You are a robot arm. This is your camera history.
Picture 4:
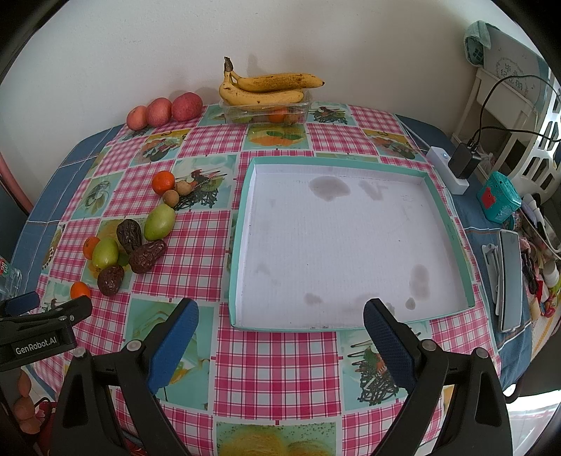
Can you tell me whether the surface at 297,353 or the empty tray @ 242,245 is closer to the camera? The surface at 297,353, it seems.
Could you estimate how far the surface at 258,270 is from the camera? The depth is 235 mm.
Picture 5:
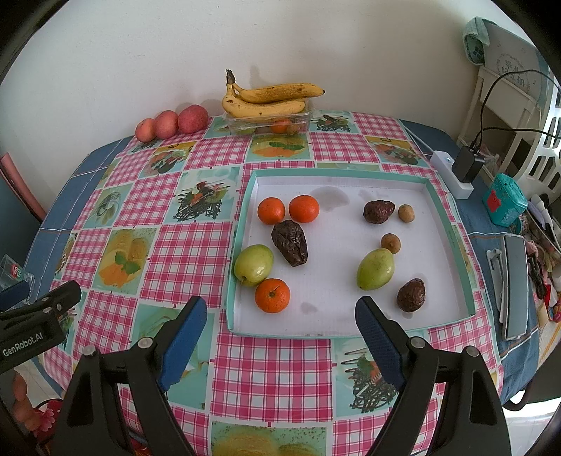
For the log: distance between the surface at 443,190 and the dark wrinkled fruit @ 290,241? Close to 309 mm.
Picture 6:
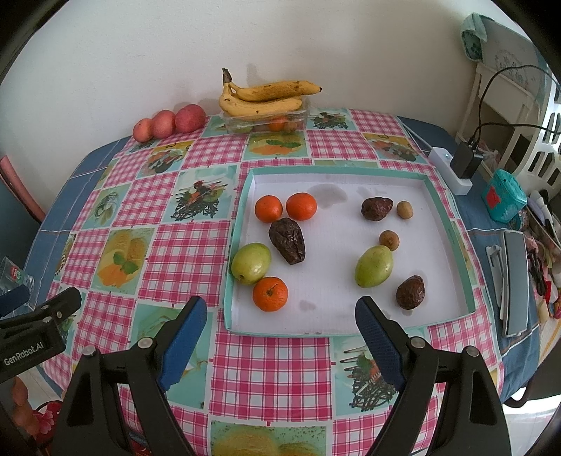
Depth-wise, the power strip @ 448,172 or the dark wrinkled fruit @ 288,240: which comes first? It's the dark wrinkled fruit.
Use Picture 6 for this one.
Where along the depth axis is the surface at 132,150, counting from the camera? Around 451 mm.
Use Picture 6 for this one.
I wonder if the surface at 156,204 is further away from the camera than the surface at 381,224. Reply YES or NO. YES
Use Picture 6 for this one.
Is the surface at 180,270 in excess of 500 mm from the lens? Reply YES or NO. NO
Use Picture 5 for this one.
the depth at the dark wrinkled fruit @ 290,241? It's about 239 mm away.
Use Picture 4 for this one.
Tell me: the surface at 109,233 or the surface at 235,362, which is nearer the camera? Pretty sure it's the surface at 235,362.
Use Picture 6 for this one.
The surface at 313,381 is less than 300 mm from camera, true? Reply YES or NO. YES
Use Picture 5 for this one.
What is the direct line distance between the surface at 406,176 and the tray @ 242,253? I get 276 mm.
